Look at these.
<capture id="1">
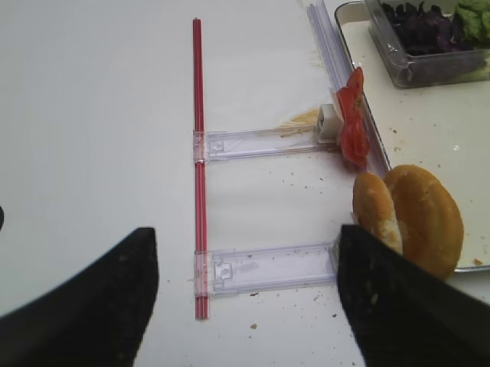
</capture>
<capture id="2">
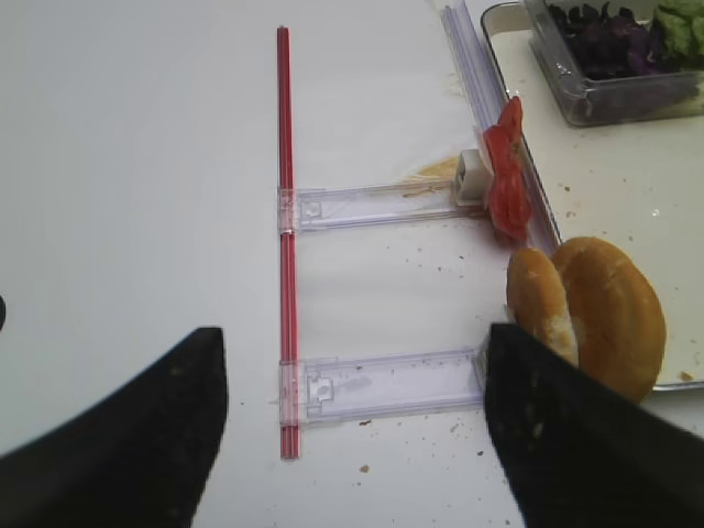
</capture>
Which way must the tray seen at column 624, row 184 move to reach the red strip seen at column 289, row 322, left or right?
left
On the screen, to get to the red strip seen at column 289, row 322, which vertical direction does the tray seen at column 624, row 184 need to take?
down
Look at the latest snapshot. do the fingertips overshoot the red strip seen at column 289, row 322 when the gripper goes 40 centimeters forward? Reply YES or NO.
YES.
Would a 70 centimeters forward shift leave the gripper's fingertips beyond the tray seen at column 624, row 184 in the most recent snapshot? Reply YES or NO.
YES.
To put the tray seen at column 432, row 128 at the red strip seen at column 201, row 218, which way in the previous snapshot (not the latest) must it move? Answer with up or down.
down
